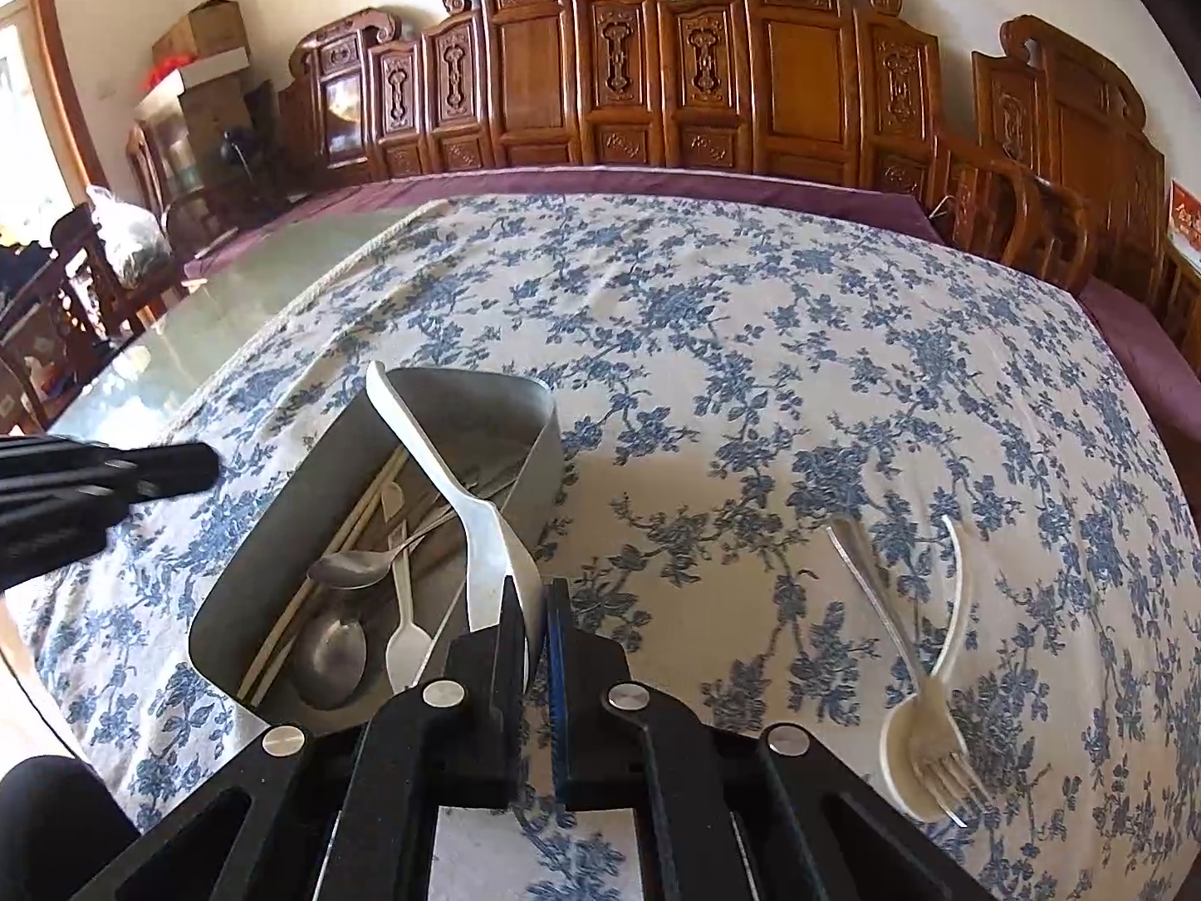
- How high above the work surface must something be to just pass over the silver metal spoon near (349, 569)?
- about 2.5 centimeters
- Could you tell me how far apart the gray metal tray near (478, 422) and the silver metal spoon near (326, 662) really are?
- about 16.7 centimeters
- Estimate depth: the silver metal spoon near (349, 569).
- about 24.2 centimeters
